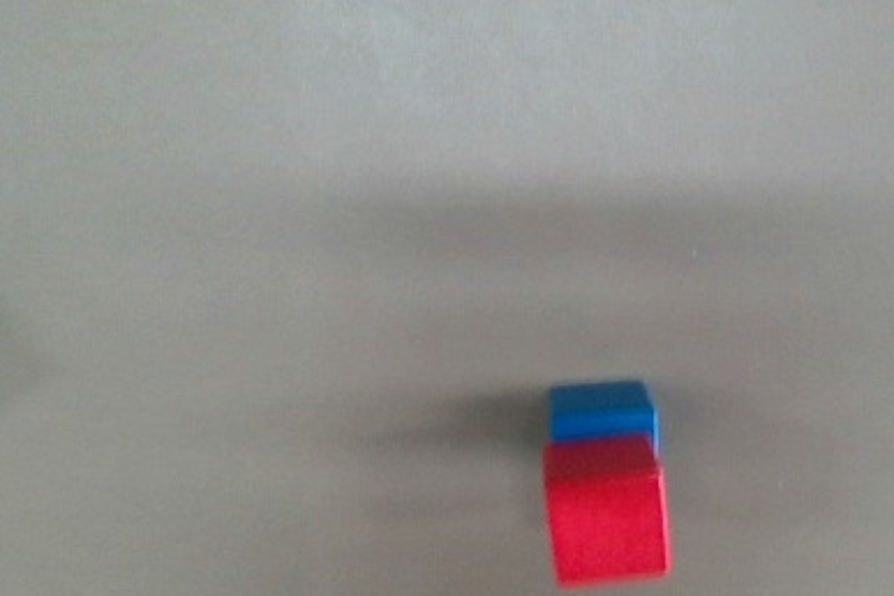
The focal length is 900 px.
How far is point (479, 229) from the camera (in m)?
0.434
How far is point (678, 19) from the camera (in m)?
0.406
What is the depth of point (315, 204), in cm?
42.9
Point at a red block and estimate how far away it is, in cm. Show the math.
Location: (601, 483)
Opposite edges: (600, 440), (614, 580)
Size in the image = √((614 - 600)² + (580 - 440)²) = 141 px
Physical size ≈ 6.2 cm
Depth = focal length · physical size / size in the image = 900 · 6.2 / 141 = 39.6 cm
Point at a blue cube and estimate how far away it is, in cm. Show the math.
Location: (587, 412)
Opposite edges: (550, 415), (657, 415)
Size in the image = 657 - 550 = 107 px
Physical size ≈ 4.9 cm
Depth = focal length · physical size / size in the image = 900 · 4.9 / 107 = 41.2 cm
